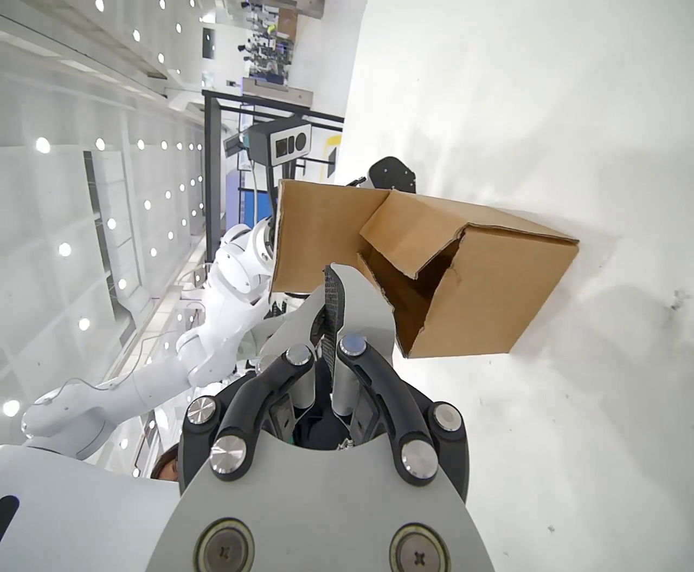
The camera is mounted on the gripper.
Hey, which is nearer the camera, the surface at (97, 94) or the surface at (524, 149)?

Should be the surface at (524, 149).

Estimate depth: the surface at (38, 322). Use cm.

303 centimetres, roughly.

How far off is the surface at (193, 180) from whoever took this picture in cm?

The depth is 589 centimetres.

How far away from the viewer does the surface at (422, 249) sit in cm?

Its depth is about 13 centimetres.

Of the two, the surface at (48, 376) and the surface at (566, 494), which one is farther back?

The surface at (48, 376) is further away.

